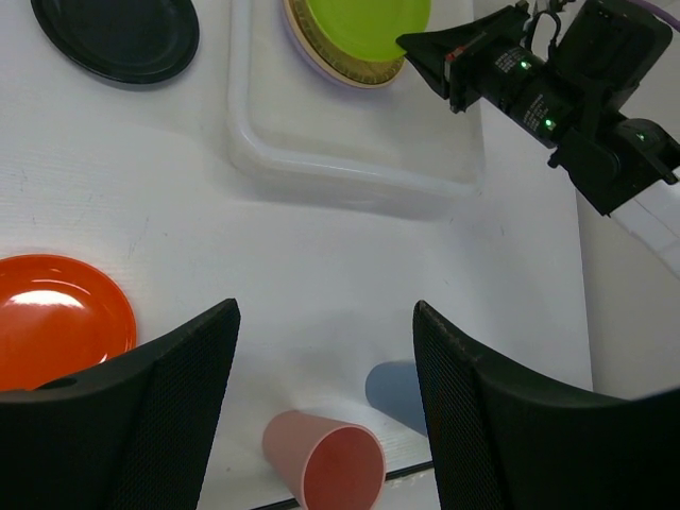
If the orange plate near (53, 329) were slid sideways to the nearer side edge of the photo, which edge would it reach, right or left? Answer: left
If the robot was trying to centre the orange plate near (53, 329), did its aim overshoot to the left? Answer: no
